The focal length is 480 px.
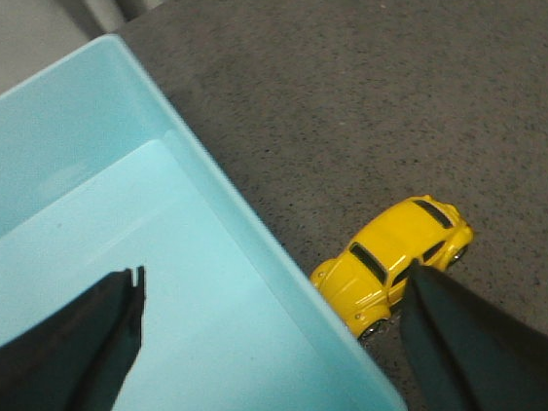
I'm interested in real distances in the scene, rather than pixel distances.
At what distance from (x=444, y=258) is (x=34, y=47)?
0.450 metres

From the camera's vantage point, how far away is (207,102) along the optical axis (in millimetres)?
424

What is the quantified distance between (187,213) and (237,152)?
66 mm

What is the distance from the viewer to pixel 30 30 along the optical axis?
0.478 meters

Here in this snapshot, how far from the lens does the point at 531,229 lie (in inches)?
11.59

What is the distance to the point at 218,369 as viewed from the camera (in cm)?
29.1

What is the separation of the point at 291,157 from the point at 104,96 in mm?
150

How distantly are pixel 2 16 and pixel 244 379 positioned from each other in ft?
1.349

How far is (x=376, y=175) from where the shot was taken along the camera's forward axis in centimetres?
34.1

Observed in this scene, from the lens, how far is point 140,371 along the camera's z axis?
0.302 meters

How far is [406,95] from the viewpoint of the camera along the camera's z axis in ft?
1.228

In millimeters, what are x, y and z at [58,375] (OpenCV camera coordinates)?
(-35, 27, 78)

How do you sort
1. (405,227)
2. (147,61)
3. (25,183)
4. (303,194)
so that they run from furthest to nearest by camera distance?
(147,61), (25,183), (303,194), (405,227)

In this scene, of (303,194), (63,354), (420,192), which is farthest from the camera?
(303,194)

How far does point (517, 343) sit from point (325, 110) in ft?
1.070

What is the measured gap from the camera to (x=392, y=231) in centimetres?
27.3

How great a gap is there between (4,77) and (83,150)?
0.192 metres

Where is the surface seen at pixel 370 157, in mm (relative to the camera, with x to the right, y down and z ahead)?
(71, -36, 351)

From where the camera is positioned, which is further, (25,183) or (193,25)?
(193,25)

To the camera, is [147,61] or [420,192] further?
[147,61]

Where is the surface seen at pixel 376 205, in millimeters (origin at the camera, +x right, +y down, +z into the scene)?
(70, 0, 329)

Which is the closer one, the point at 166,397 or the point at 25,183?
the point at 166,397

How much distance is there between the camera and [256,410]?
0.274 meters
